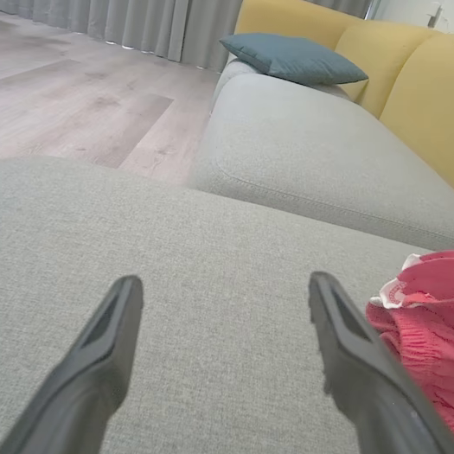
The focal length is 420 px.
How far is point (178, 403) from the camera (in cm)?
23.6
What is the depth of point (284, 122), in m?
0.94
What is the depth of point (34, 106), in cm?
170.4
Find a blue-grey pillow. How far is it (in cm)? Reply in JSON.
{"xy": [294, 60], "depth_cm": 164.9}
